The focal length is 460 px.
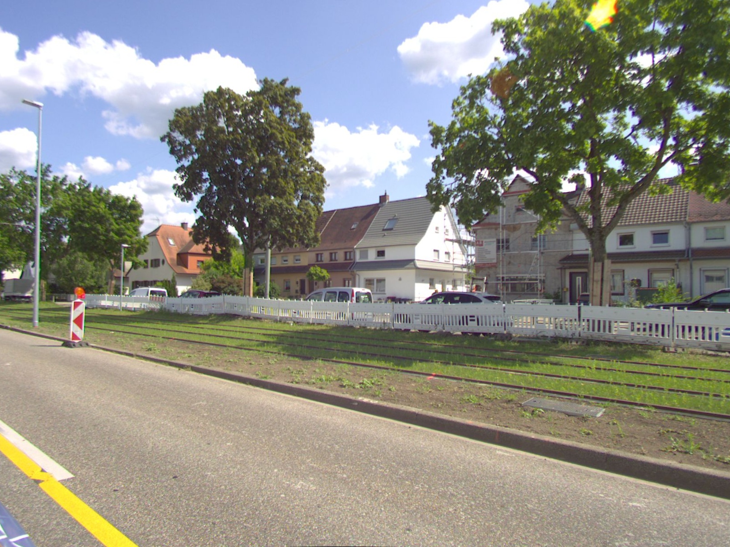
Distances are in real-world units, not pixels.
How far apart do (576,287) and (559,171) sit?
17.6 meters

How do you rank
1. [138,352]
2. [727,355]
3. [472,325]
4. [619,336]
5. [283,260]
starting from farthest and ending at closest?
1. [283,260]
2. [472,325]
3. [619,336]
4. [727,355]
5. [138,352]

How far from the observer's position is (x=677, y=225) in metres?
27.5

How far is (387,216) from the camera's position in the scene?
44072mm

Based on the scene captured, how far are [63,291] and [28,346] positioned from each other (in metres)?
63.2

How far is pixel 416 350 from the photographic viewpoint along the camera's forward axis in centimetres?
1183

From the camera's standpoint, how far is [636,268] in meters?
28.6

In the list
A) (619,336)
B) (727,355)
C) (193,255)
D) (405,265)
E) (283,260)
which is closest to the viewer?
(727,355)

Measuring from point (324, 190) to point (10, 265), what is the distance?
160ft

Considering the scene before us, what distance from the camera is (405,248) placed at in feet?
128

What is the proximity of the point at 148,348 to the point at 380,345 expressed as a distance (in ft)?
20.0

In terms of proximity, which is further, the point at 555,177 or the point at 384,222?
the point at 384,222

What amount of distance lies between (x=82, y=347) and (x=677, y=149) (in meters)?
17.3

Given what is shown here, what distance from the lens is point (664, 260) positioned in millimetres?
27401

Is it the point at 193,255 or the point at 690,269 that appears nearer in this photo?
the point at 690,269

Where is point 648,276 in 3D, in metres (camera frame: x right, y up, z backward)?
(17.00, -0.19, -28.23)

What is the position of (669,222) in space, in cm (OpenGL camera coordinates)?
(1787, 293, -2770)

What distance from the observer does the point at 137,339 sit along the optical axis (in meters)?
13.5

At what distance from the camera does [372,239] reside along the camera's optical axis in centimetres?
4242

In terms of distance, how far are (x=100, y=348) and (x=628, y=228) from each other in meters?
29.5

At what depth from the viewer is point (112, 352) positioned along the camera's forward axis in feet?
34.9

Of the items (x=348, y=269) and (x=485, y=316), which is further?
(x=348, y=269)

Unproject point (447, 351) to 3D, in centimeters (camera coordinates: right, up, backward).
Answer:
(203, -189, -1144)
